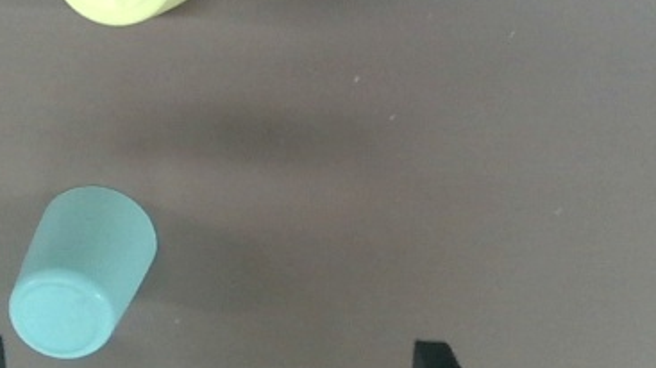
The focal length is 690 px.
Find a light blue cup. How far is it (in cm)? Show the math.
Pixel: (92, 249)
Endpoints: (41, 350), (119, 193)
Size in the image = √((119 − 41)² + (350 − 193)²) = 175 px
Actual size ≈ 10.0 cm
Depth = focal length × actual size ÷ size in the image = 690 × 10.0 ÷ 175 = 39.4 cm
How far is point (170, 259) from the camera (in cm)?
44.7
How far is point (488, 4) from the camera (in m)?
0.387
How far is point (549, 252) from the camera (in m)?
0.439
